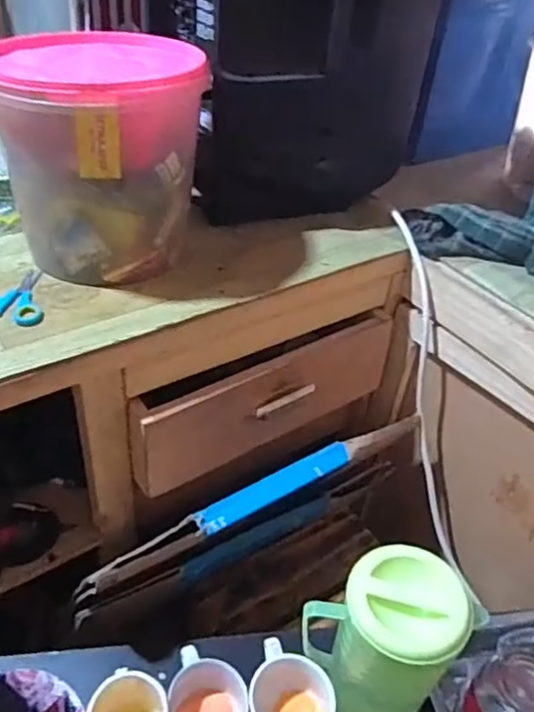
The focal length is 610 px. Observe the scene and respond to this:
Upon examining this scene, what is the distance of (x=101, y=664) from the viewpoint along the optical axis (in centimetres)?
69.3

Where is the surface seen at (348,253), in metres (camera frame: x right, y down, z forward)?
(0.111, -0.141, 0.852)

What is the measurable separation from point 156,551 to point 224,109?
547mm

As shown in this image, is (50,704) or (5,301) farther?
(5,301)

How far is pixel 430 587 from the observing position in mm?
574

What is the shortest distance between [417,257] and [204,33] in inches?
16.77

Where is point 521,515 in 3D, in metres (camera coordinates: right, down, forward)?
(0.367, 0.230, 0.912)

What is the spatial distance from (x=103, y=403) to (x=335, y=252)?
37.8 cm

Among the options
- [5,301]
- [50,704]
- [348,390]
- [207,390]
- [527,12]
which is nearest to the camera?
[50,704]

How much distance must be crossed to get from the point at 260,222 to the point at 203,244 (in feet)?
0.360

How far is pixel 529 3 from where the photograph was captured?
1.114 metres

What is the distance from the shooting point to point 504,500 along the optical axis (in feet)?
3.050

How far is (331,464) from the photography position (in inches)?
33.56

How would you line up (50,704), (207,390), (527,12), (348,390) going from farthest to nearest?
1. (527,12)
2. (348,390)
3. (207,390)
4. (50,704)

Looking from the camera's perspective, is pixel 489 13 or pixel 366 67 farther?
pixel 489 13

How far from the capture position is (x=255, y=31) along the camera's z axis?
72.1 cm

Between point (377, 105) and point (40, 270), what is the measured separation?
50.0cm

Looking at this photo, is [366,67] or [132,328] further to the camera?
[366,67]

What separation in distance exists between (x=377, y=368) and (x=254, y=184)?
13.54 inches

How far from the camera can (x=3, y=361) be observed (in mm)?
637

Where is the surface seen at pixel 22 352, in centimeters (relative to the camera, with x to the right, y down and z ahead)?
(-26.5, -0.4, 64.8)

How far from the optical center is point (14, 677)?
625 millimetres

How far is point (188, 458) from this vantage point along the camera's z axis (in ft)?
2.601
